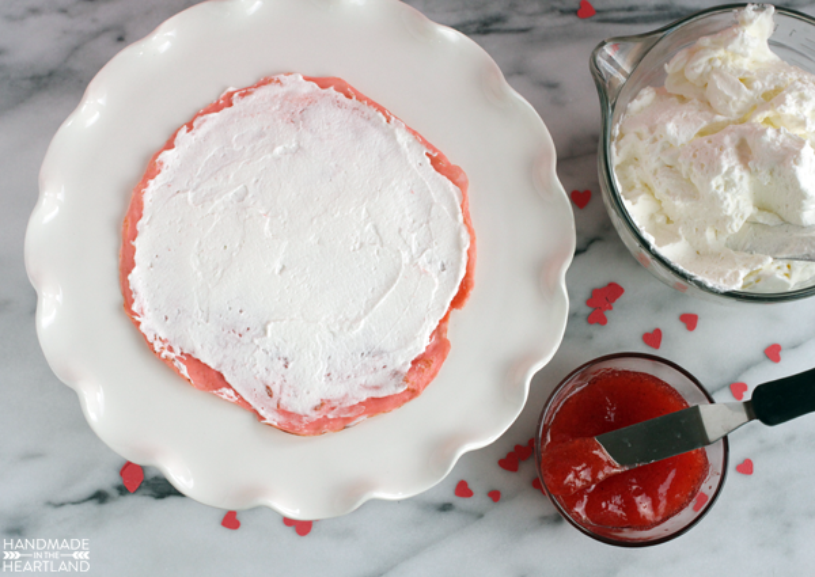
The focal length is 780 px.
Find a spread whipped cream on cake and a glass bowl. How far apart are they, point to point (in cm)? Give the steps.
Spread whipped cream on cake: at (299, 251), depth: about 38.6 cm
Glass bowl: at (711, 451), depth: about 39.6 cm
Offset in the image plane: about 23.1 cm
Depth offset = 39.6 - 38.6 = 1.0 cm
Total distance = sqrt(offset in the image plane^2 + depth offset^2) = sqrt(23.1^2 + 1.0^2) = 23.1 cm
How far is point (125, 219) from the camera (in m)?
0.387
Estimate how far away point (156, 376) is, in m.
0.385
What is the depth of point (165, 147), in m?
0.392
